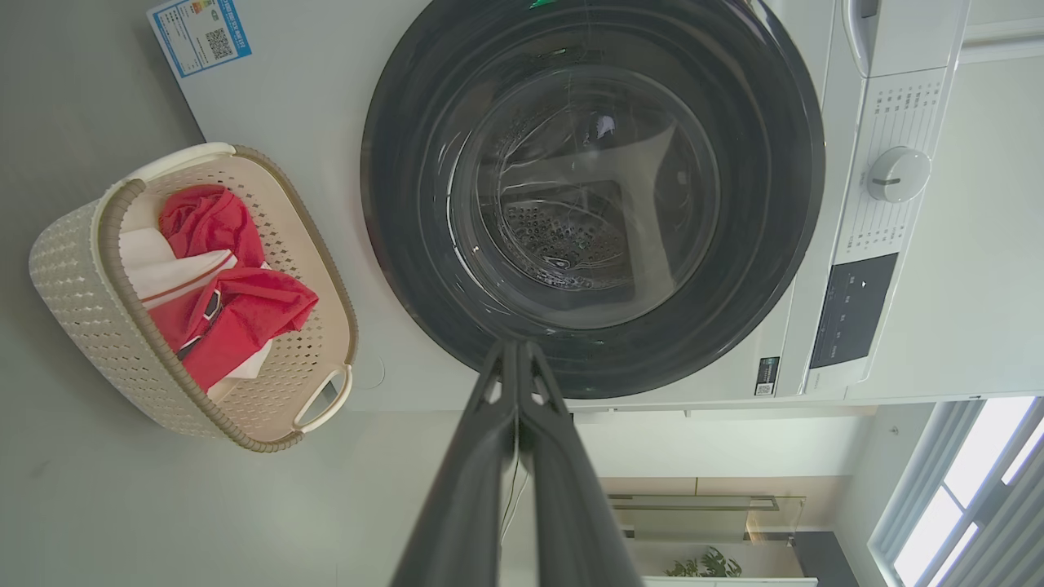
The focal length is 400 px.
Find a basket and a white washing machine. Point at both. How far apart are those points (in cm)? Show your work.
Basket: at (251, 417), depth ≈ 44.0 cm
White washing machine: at (592, 176), depth ≈ 44.9 cm
Gap across the image ≈ 47.1 cm
Depth gap = 44.9 − 44.0 = 0.9 cm
Total distance = √(gap across the image² + depth gap²) = √(47.1² + 0.9²) = 47.1 cm
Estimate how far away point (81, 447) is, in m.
0.344
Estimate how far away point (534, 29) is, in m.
0.353
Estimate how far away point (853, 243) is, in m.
0.411
